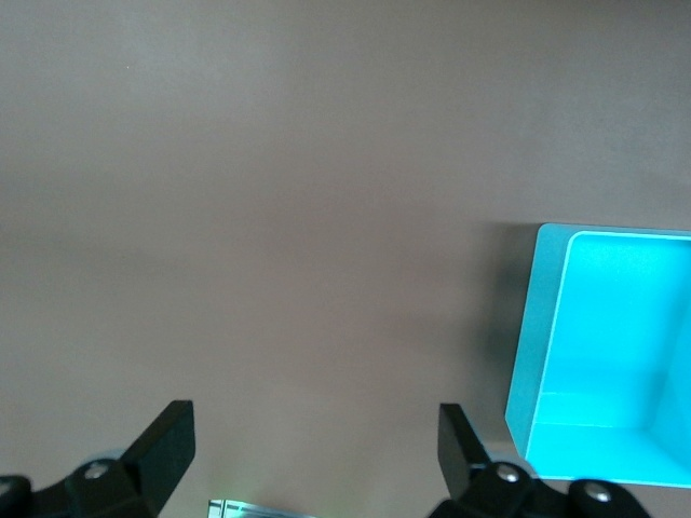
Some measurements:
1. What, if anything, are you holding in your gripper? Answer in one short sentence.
I don't appear to be holding anything, as my fingers are wide open.
2. How much further along its pointing direction must the tool tip go to reach the level of the spot located at (546, 356) in centimetres? A rough figure will do. Use a full sentence.
Along the gripper's pointing direction, the spot located at (546, 356) lies ahead of the fingertips by 31 cm.
3. Tell me which way, left or right, the TCP should go for the spot located at (546, 356). Use a full sentence.
Relative to the end effector, the spot located at (546, 356) falls on the right.
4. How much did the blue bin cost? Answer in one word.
Unknown
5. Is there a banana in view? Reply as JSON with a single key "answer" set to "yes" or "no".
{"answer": "no"}
